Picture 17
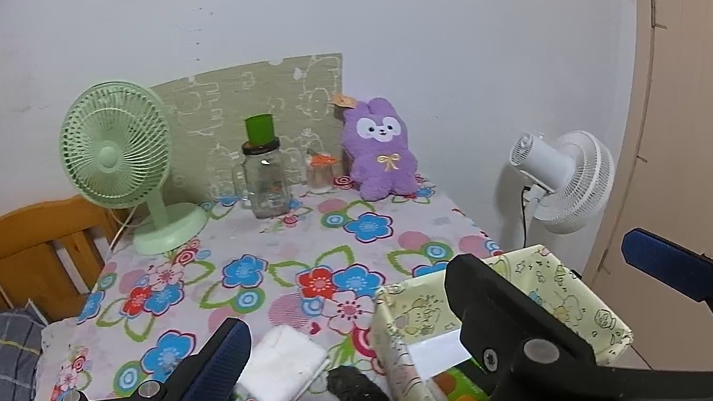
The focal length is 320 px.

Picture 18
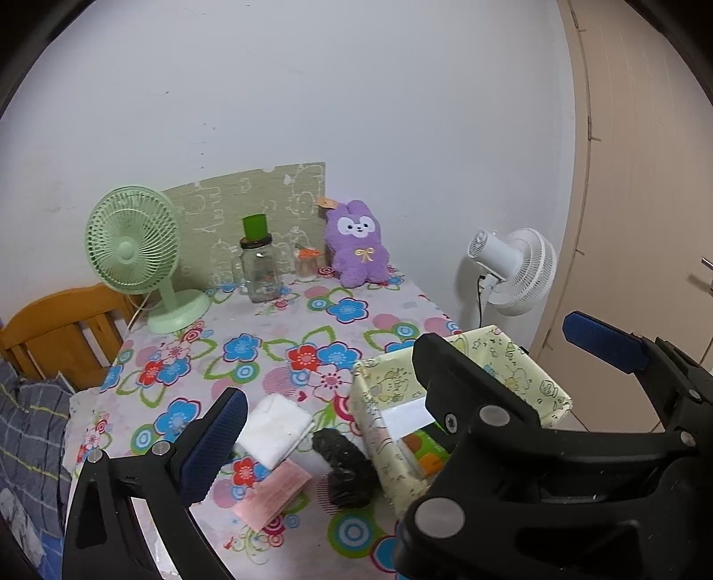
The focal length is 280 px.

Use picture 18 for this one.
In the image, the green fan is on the left.
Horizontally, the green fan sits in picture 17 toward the left.
